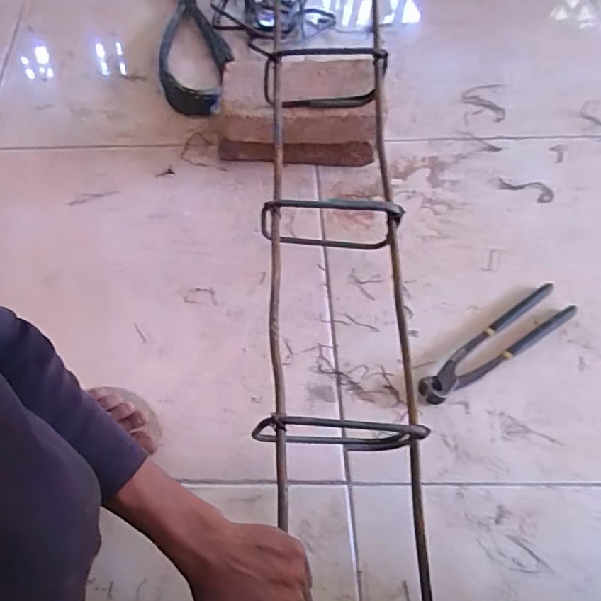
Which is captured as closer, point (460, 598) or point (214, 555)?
point (214, 555)

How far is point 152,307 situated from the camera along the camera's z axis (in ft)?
2.044

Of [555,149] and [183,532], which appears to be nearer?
[183,532]

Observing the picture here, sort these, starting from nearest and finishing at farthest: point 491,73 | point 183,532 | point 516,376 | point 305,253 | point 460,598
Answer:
point 183,532, point 460,598, point 516,376, point 305,253, point 491,73

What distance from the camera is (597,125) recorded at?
868 mm

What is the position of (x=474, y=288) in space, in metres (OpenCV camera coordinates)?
(0.210, -0.011, 0.690)

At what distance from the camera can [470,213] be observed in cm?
76.2

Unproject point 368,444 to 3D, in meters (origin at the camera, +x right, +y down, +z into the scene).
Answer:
(0.064, 0.141, 0.504)

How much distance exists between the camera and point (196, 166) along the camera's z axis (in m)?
0.760

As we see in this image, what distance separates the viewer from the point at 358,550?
0.503 metres

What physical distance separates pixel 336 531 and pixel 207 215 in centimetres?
43.6

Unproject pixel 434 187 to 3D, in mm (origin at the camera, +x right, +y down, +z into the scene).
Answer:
(180, -153, 784)

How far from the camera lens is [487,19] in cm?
104.6

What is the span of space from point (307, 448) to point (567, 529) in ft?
0.861

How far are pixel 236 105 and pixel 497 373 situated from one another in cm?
45.3

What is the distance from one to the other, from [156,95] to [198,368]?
1.540ft

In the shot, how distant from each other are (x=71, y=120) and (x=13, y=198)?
161mm

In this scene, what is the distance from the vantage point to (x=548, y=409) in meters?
0.605

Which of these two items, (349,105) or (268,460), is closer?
(268,460)

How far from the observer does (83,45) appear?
0.867 metres

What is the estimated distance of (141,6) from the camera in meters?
0.904

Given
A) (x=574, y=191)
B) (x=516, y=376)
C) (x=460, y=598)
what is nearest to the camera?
(x=460, y=598)

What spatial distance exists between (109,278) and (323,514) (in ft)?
1.261
